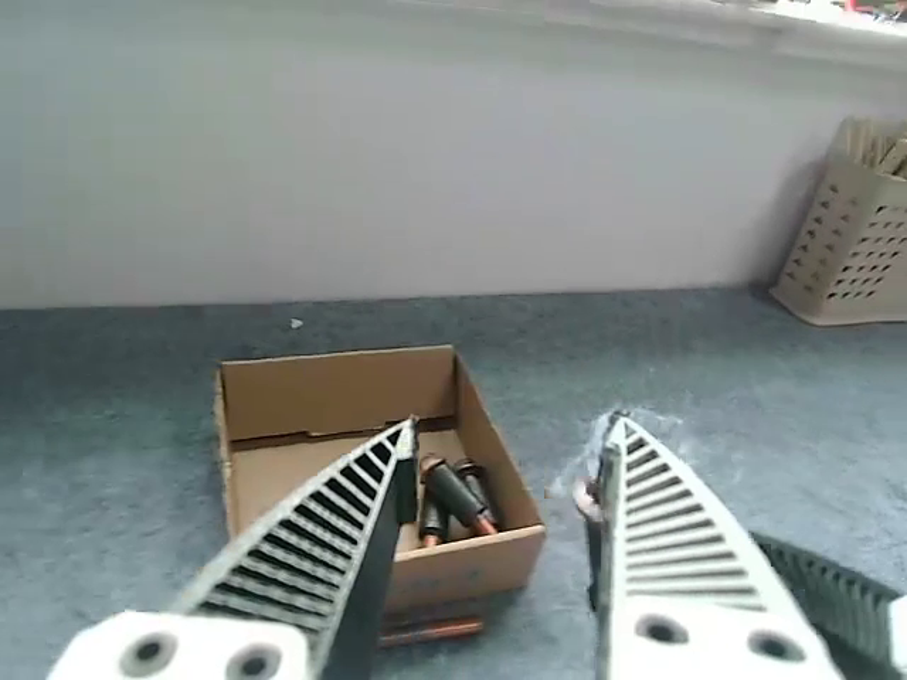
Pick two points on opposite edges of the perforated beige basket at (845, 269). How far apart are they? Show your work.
Real span: about 15.4 cm
Edge pixels: (829, 324), (895, 177)
Span in pixels = sqrt((895 - 829)^2 + (324 - 177)^2) = 161 px
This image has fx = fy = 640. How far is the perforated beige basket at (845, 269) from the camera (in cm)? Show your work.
Depth = focal length * real span / span in pixels = 640 * 15.4 / 161 = 61.2 cm
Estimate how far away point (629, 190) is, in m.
0.566
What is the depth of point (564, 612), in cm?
34.5
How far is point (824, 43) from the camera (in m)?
0.507
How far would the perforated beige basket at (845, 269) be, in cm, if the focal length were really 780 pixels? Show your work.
Depth = focal length * real span / span in pixels = 780 * 15.4 / 161 = 74.6 cm
